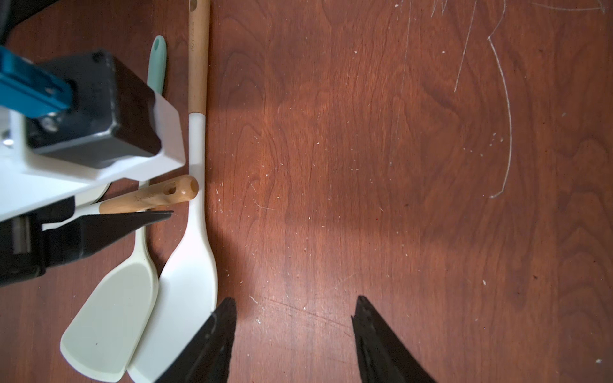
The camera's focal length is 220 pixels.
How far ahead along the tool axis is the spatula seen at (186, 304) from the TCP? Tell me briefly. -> 6.8 cm more.
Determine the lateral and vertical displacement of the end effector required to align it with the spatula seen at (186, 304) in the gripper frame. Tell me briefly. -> Move 10.1 cm to the left and 8.8 cm down.
